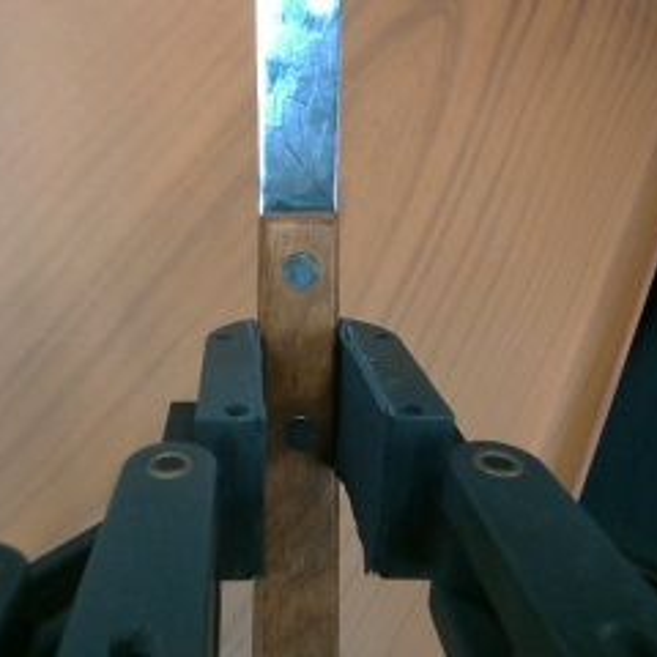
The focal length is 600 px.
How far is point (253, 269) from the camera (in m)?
0.184
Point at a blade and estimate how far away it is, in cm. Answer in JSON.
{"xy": [291, 130], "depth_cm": 8.9}
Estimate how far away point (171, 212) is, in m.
0.180
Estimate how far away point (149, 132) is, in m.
0.184
